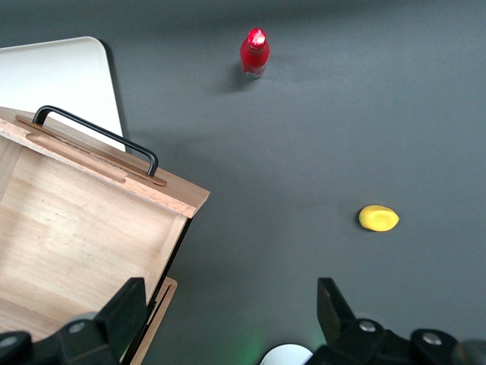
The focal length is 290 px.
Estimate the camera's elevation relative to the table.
It's 64.9 centimeters up.
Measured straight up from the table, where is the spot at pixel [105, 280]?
Its height is 21.3 centimeters.
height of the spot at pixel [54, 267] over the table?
It's 21.3 centimeters up.
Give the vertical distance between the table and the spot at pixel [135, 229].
Its height is 21.0 centimeters.
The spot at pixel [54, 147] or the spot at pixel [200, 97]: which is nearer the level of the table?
The spot at pixel [200, 97] is lower.
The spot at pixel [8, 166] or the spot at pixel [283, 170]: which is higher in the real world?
It's the spot at pixel [8, 166].
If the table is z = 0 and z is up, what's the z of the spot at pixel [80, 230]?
It's 21.0 centimeters up.
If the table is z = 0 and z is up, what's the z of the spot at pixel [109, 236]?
It's 21.0 centimeters up.
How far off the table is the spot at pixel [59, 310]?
Its height is 21.7 centimeters.
